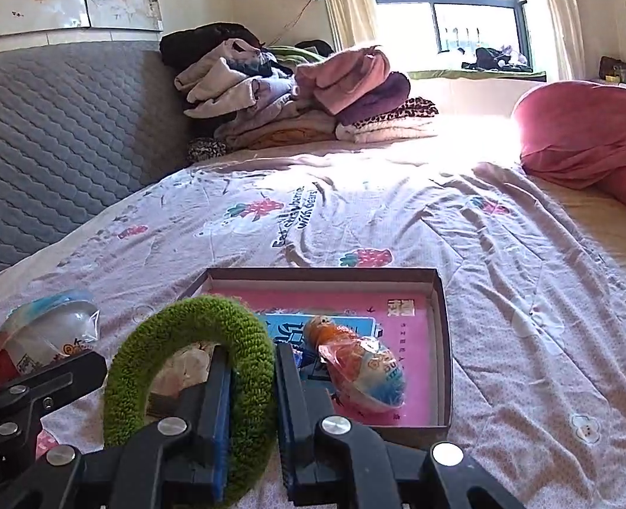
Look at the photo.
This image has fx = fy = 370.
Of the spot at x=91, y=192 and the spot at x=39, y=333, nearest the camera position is the spot at x=39, y=333.
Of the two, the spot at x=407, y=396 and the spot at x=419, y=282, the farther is the spot at x=419, y=282.
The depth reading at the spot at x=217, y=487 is 0.061 metres.
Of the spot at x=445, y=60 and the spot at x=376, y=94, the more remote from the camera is the spot at x=445, y=60.
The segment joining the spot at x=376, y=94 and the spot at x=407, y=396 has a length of 1.124 metres.
